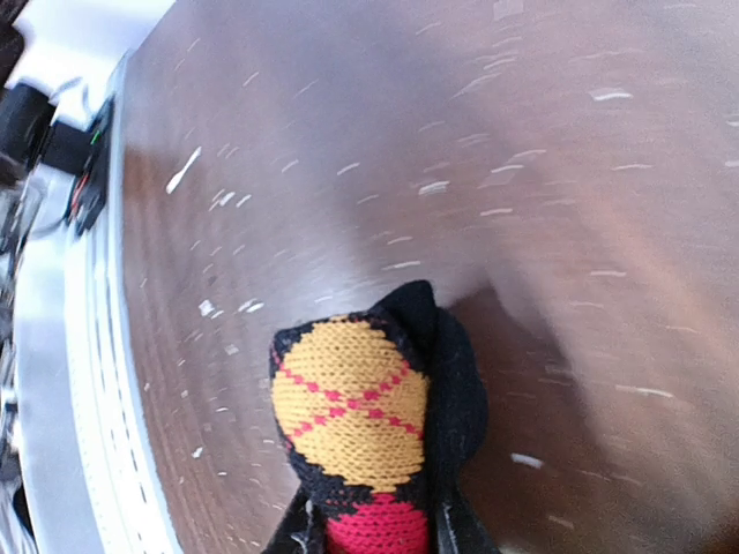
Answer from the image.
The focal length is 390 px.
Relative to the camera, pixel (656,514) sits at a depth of 75mm.
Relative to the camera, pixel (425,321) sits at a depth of 92mm.
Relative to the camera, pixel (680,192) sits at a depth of 90mm.
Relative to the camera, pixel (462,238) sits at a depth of 125mm.
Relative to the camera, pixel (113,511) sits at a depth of 212mm.
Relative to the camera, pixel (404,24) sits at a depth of 160mm.
